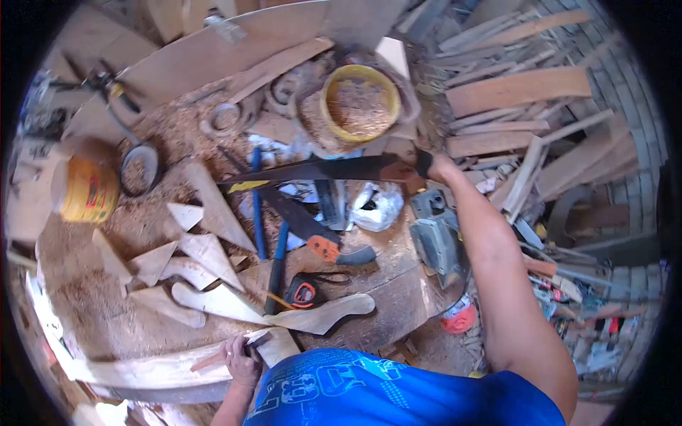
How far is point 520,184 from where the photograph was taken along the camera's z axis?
1151mm

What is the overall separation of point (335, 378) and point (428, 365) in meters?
1.758

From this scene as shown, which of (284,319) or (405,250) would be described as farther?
(405,250)

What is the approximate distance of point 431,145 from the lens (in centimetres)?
140.1

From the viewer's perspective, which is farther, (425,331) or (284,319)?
(425,331)

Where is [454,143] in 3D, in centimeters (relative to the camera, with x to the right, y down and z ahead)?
(80.4, -51.2, 132.8)

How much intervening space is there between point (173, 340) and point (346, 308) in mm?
503

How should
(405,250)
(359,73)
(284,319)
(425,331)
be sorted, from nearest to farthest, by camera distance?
(359,73) < (284,319) < (405,250) < (425,331)

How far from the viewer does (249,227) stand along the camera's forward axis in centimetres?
46.9

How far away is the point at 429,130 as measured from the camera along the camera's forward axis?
1.422 meters

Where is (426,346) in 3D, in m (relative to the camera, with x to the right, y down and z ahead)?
(0.669, 1.012, 1.376)

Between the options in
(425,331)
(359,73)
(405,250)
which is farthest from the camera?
(425,331)

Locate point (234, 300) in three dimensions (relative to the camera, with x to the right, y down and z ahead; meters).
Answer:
(-0.242, 0.191, 0.428)

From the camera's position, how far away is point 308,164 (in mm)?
459

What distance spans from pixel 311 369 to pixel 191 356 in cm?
37.0

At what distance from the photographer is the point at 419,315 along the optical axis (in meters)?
0.555

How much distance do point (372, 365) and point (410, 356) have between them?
1225 millimetres

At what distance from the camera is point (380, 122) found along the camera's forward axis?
44.7cm

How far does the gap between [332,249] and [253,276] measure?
0.198 meters

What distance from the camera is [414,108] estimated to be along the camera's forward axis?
434 millimetres

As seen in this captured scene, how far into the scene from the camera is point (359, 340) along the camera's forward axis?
0.511 m

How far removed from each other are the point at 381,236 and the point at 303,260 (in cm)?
19.9
